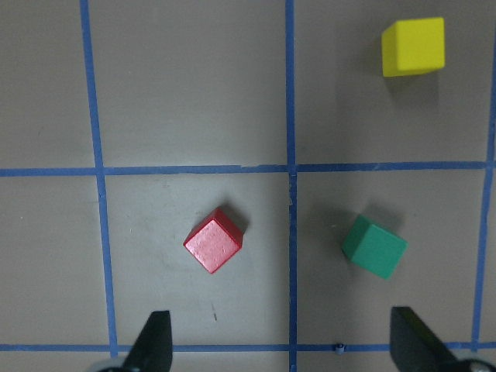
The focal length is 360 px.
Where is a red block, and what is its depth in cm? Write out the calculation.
Location: (215, 239)
Edge pixels: (196, 258), (233, 223)
Size in pixels = sqrt((233 - 196)**2 + (258 - 223)**2) = 51 px
Real size ~ 6.2 cm
Depth = focal length * real size / size in pixels = 360 * 6.2 / 51 = 43.8 cm
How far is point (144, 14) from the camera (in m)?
0.419
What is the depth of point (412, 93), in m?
0.429
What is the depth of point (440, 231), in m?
0.454
